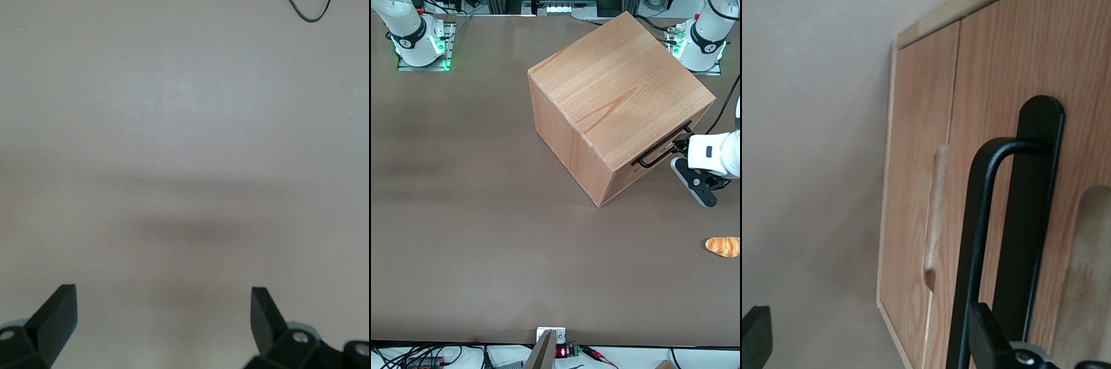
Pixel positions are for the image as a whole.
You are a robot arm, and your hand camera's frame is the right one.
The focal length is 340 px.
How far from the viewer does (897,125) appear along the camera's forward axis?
0.376 meters

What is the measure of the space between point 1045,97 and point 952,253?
133mm

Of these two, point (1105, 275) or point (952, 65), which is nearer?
point (1105, 275)

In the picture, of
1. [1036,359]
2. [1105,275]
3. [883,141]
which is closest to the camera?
[1036,359]

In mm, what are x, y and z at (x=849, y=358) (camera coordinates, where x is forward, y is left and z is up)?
(451, 106, -240)

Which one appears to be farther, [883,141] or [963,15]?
[883,141]

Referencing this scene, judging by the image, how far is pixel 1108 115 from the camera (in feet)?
0.455

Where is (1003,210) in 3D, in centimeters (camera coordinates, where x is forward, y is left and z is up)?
(19.4, -4.3, -1.5)

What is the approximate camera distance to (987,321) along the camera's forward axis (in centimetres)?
13.0

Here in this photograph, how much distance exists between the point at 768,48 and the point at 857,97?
0.341 feet

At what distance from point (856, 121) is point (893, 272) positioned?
179 mm

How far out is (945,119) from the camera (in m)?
0.267

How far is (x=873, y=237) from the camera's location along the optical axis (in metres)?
0.426

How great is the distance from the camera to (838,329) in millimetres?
434

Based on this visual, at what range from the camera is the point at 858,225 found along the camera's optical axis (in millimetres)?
414

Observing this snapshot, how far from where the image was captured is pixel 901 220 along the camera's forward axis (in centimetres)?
35.9

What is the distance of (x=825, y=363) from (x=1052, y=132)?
430mm

